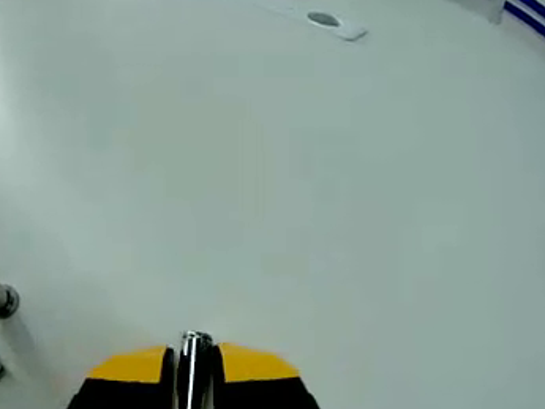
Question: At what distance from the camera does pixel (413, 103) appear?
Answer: 10.0 in.

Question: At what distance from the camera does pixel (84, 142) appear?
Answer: 7.0 in.

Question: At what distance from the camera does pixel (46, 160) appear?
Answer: 6.5 in.

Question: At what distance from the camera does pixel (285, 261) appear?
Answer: 6.0 in.

